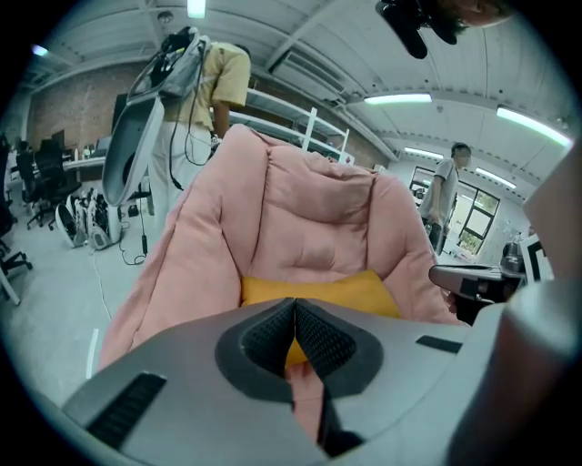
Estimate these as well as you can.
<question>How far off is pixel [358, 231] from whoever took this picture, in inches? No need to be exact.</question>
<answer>The estimated depth of pixel [358, 231] from the camera is 16 in.</answer>
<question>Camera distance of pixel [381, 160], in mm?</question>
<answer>The z-distance from the camera to pixel [381, 160] is 4201 mm.</answer>
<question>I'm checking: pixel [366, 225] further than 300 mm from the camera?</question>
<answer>yes</answer>
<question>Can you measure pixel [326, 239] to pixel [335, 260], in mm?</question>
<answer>The direct distance between pixel [326, 239] and pixel [335, 260] works out to 67 mm.</answer>
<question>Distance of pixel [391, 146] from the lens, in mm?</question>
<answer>Seen from the camera, pixel [391, 146] lies at a depth of 3735 mm.</answer>
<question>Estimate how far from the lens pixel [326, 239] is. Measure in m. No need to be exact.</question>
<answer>The distance from the camera to pixel [326, 239] is 0.39 m.</answer>
